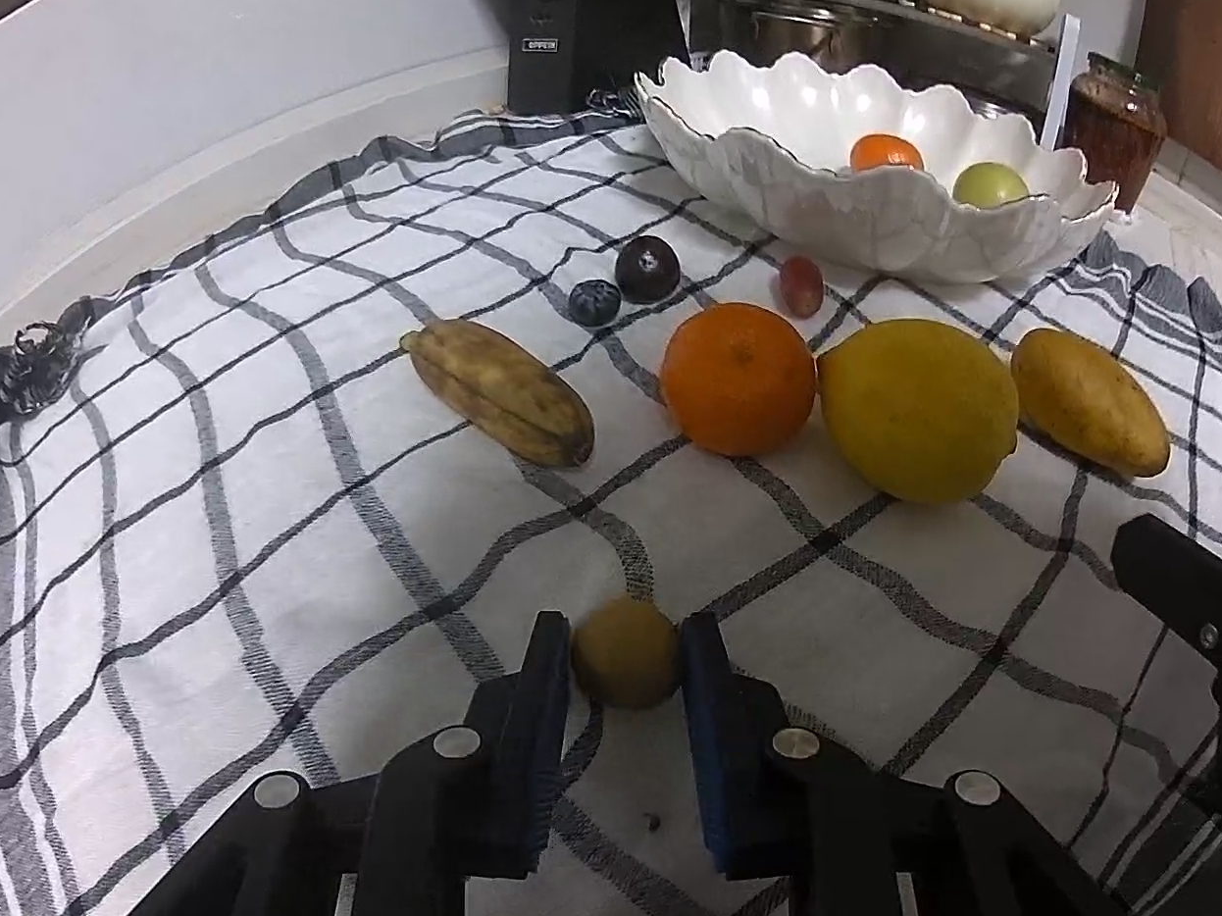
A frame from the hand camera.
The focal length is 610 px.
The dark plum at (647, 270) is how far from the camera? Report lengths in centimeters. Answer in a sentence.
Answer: The dark plum at (647, 270) is at a depth of 24.2 cm.
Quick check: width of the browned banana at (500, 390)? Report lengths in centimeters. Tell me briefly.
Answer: Edge to edge, the browned banana at (500, 390) spans 3.0 cm.
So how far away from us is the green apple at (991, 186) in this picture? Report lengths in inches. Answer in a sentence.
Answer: Seen from the camera, the green apple at (991, 186) lies at a depth of 10.2 in.
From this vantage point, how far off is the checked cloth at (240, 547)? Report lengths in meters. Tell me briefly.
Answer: The depth of the checked cloth at (240, 547) is 0.170 m.
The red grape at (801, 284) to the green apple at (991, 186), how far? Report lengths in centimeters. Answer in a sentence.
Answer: The actual distance between the red grape at (801, 284) and the green apple at (991, 186) is close to 14.9 cm.
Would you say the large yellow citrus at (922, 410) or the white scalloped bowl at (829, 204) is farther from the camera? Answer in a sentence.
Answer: Of the pair the large yellow citrus at (922, 410) and the white scalloped bowl at (829, 204), the one farther out is the white scalloped bowl.
